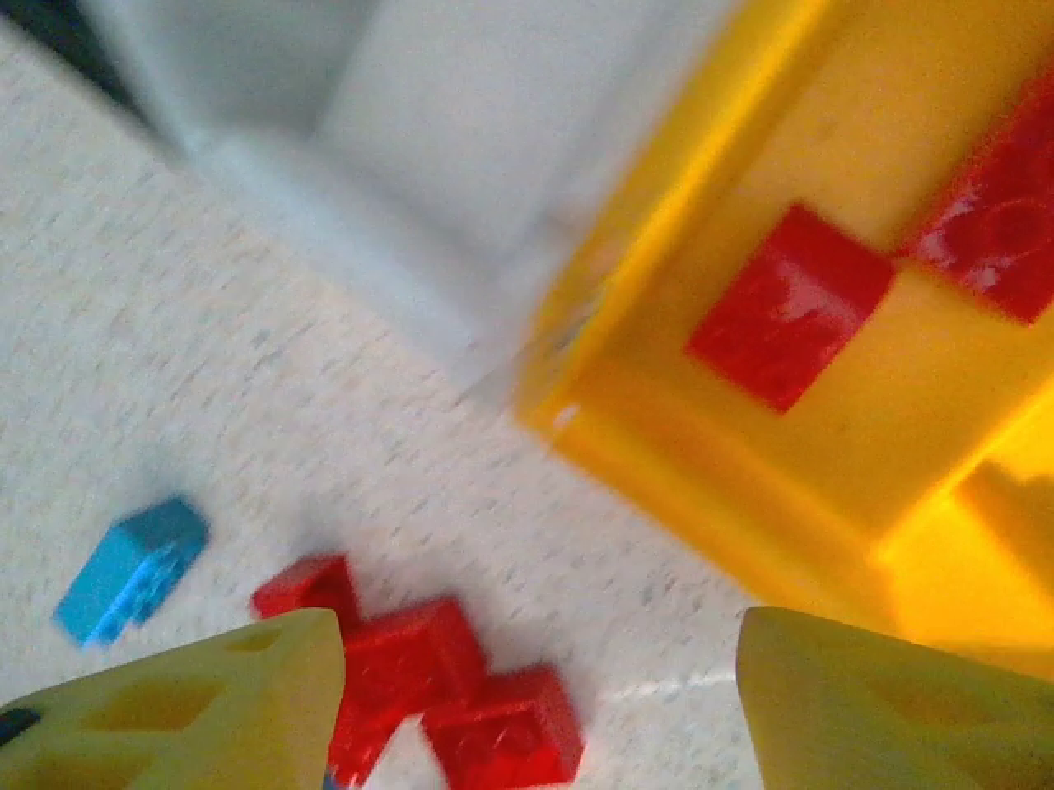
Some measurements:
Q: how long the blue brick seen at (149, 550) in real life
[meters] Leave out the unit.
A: 0.069
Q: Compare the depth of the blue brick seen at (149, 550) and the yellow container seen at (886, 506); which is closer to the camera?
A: yellow container
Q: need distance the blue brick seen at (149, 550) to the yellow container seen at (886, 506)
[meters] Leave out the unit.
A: 0.250
